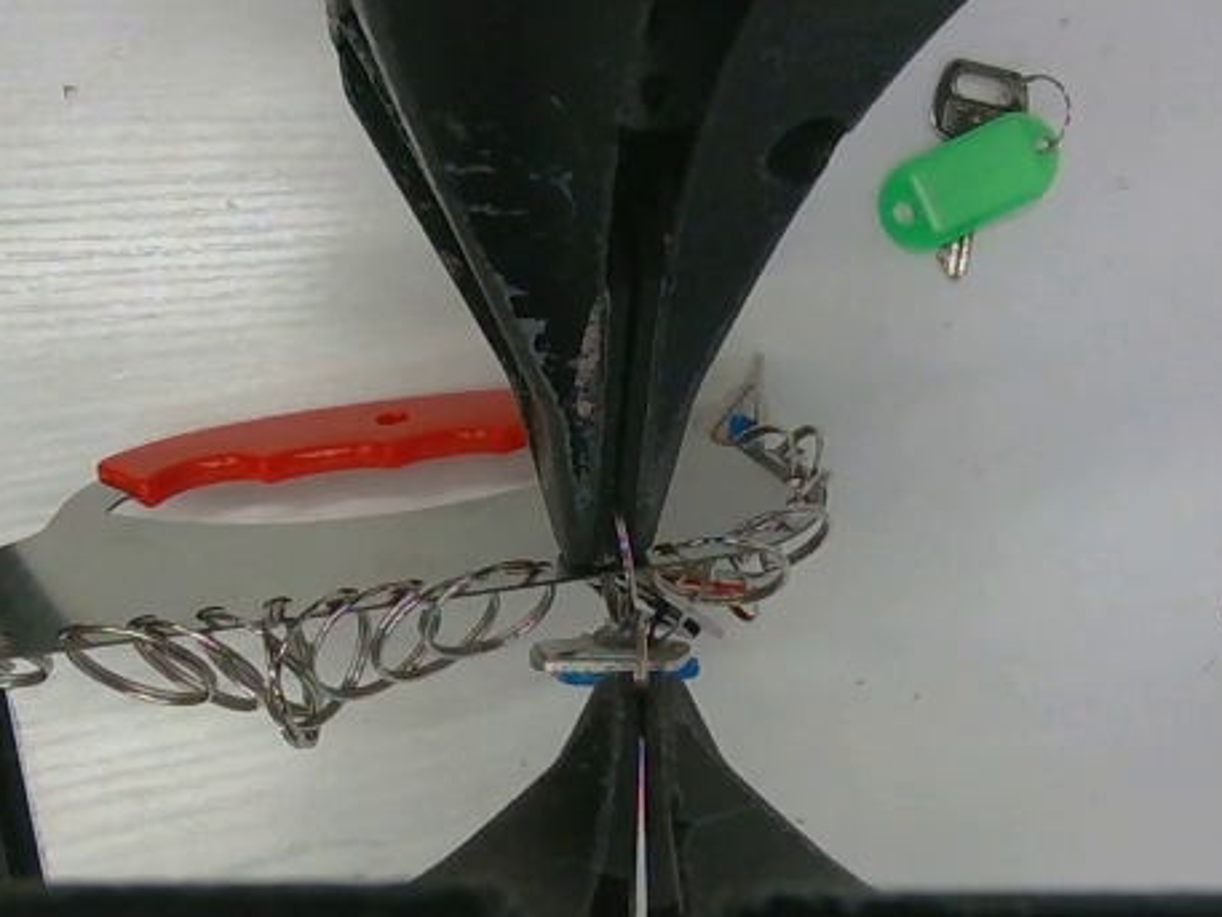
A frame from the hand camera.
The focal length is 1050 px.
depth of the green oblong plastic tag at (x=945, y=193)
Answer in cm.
It's roughly 25.0 cm from the lens.
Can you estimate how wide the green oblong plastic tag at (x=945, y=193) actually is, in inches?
Maybe 0.8 in.
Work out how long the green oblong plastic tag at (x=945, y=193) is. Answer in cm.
5.0 cm end to end.
